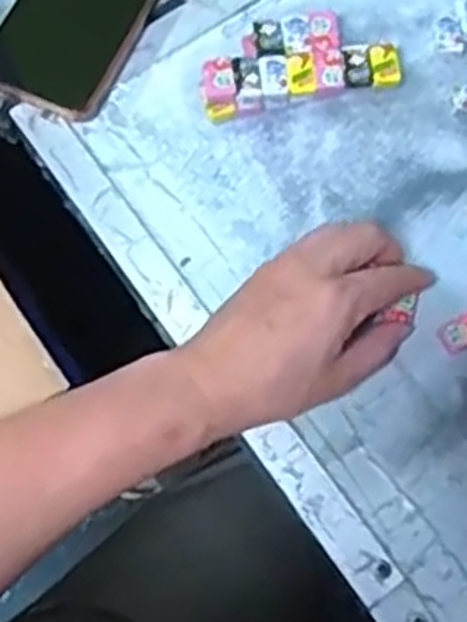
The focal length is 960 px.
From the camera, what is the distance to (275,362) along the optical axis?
472 mm

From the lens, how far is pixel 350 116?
1.920ft

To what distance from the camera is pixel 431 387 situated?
0.532m

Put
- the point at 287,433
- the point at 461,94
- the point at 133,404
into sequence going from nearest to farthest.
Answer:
the point at 133,404, the point at 287,433, the point at 461,94

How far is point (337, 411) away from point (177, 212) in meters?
0.151

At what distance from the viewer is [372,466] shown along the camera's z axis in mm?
520

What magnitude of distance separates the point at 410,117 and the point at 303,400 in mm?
201

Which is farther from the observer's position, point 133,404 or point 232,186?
point 232,186

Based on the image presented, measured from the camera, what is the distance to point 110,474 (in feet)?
1.475

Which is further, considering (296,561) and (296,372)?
(296,561)

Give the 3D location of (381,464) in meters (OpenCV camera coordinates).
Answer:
(0.080, 0.083, 0.520)

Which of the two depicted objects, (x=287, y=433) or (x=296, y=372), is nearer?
(x=296, y=372)

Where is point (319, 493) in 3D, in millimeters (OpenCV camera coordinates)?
(46, 98, 515)

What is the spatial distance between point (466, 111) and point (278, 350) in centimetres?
21.4

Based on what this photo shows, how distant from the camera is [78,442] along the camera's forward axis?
44.7 cm

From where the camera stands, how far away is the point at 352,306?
1.568ft

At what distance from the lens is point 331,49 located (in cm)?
57.2

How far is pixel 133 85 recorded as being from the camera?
59.2 cm

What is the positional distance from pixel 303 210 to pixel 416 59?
0.124 metres

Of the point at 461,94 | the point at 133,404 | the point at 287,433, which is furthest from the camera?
the point at 461,94

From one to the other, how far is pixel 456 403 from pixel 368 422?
1.96 inches

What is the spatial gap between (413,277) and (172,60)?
20.7 centimetres

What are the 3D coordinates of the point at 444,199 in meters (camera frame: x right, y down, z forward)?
(0.126, -0.067, 0.568)
